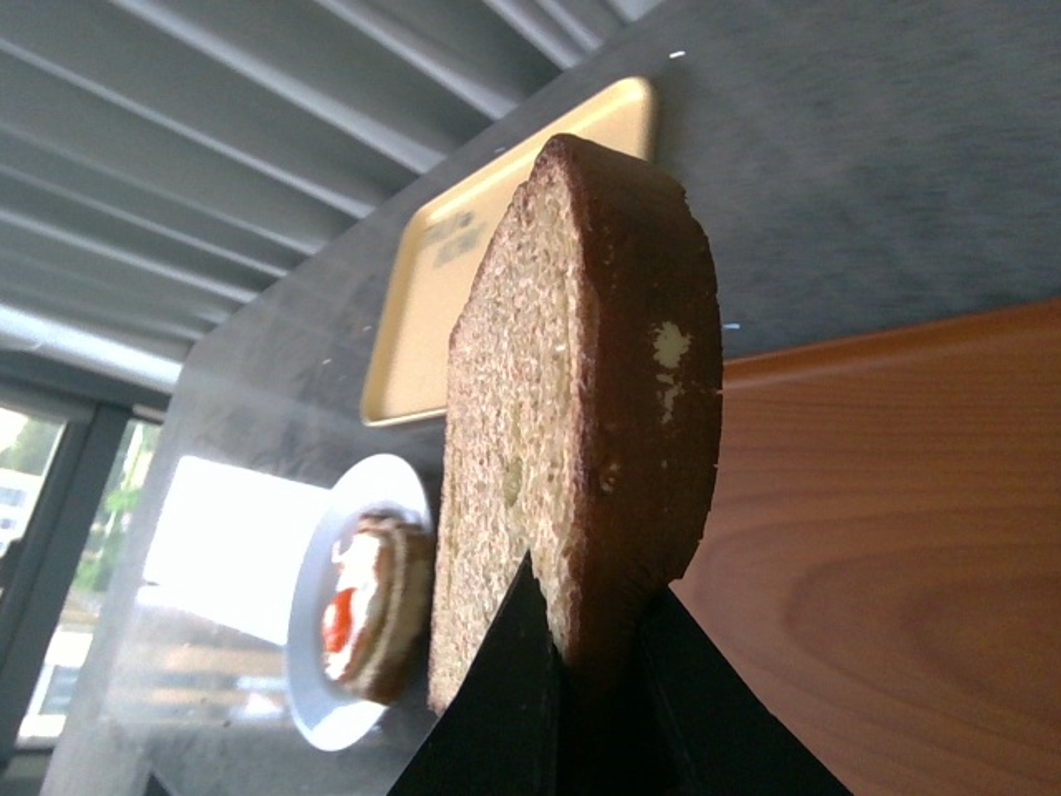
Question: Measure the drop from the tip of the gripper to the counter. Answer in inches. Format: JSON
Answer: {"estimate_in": 7.3}

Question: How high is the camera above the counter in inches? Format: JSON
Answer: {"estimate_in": 10.2}

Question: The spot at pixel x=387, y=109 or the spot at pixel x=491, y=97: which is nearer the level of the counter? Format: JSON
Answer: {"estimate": "spot at pixel x=491, y=97"}

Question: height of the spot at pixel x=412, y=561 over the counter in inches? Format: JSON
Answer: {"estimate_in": 1.9}

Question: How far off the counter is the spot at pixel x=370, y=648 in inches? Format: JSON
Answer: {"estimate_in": 2.2}

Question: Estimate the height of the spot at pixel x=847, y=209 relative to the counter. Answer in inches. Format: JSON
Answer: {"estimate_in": 0.0}

